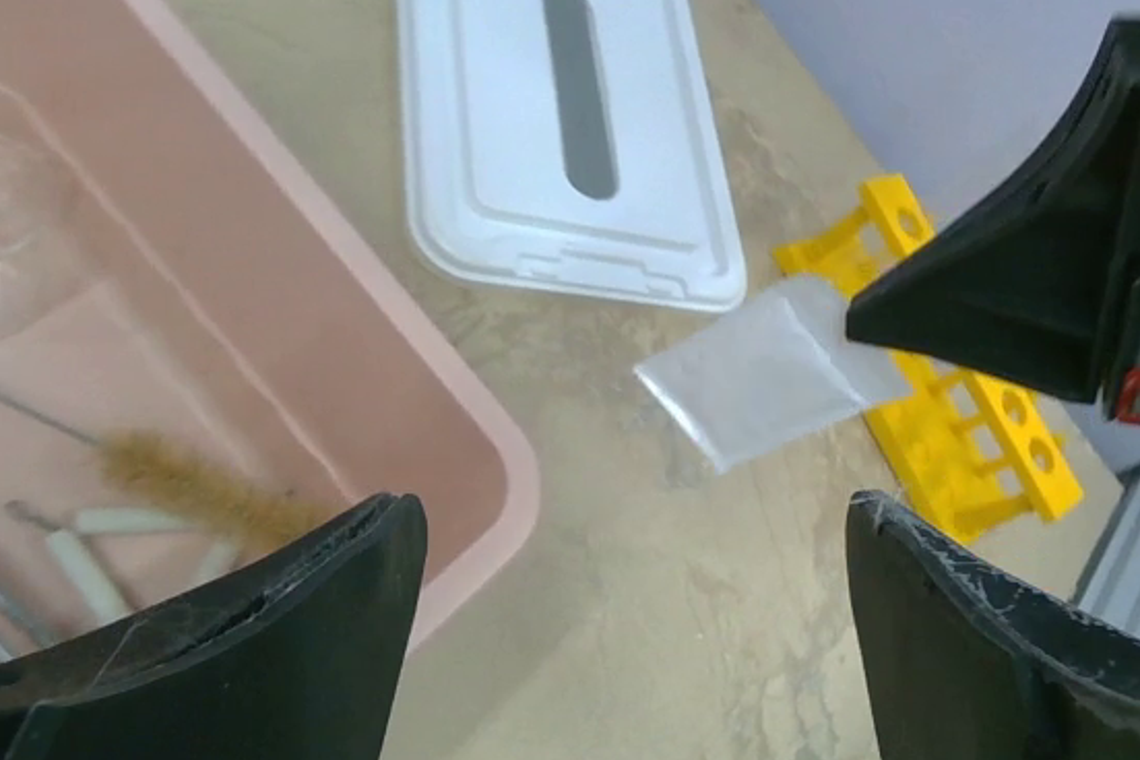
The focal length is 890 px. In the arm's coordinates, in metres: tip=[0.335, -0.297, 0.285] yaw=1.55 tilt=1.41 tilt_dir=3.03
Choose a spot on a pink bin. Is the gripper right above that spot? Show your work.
Pink bin: at (242, 335)
Spot straight below the gripper: (313, 736)
Gap right in the image ≈ -0.065 m
Gap up in the image ≈ 0.132 m
Image right, in the arm's axes = (cos(yaw), sin(yaw)) = (cos(1.55), sin(1.55)) = (0.021, 1.000)
Image up, in the arm's axes = (-sin(yaw), cos(yaw)) = (-1.000, 0.021)
Move = gap right × image right + gap up × image up = -0.065 × (0.021, 1.000) + 0.132 × (-1.000, 0.021) = (-0.133, -0.062) m
New position = tip + move = (0.335, -0.297) + (-0.133, -0.062) = (0.202, -0.359) m
Distance to move = √((-0.133)² + (-0.062)²) = 0.147 m
Lined up (within 0.02 m)? 0.147 ≥ 0.02, so no
